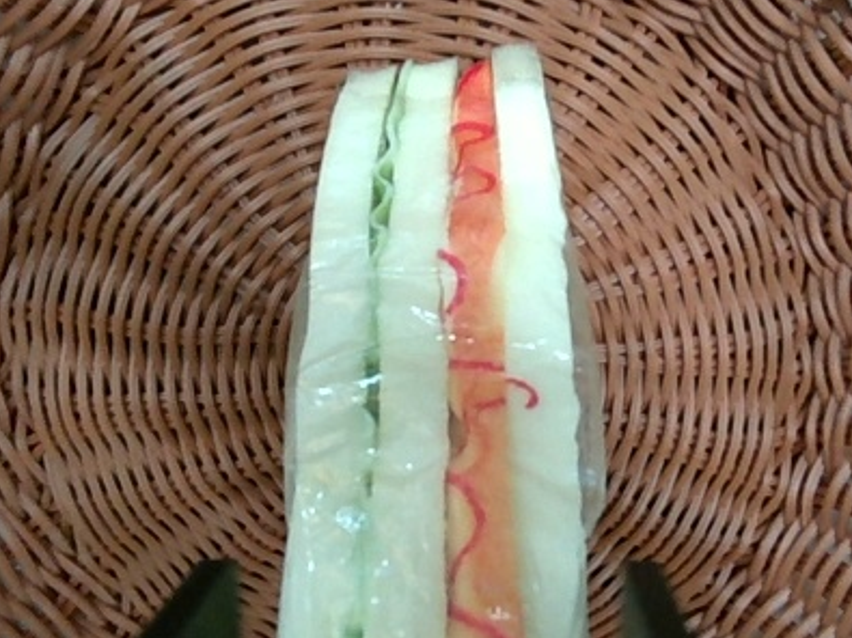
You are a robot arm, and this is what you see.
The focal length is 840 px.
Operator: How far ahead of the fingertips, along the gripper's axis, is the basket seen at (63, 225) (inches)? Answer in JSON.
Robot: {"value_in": 2.8}
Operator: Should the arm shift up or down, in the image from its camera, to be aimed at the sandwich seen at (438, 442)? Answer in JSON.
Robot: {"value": "up"}
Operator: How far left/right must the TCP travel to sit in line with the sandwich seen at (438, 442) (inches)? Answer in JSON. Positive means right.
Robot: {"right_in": 0.1}
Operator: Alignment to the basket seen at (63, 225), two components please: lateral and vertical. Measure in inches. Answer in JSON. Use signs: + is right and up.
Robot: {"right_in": -4.1, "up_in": 2.7}
